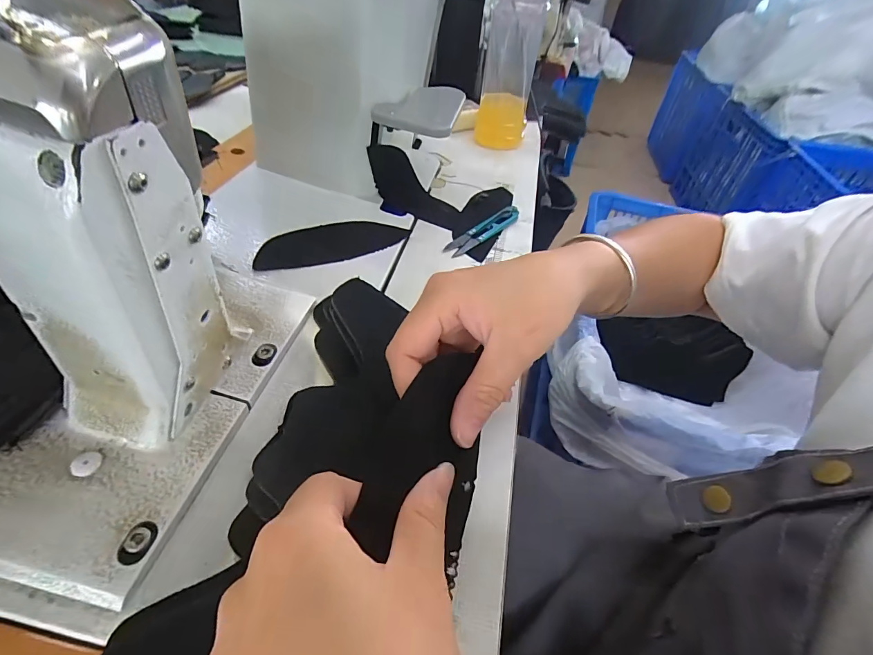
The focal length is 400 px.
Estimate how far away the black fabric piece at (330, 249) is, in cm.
35.5
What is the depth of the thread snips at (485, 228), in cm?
39.7
